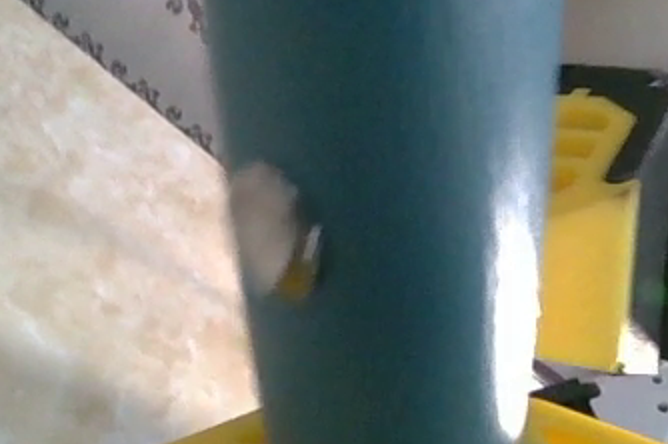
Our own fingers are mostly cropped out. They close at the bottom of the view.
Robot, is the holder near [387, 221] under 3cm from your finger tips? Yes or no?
No

